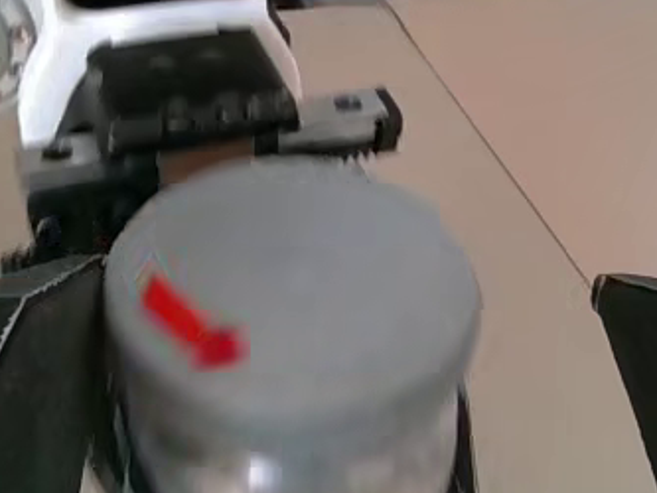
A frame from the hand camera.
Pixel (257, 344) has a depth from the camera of 8.9 cm.
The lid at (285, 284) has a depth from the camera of 9.7 cm.
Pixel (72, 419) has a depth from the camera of 8.6 cm.
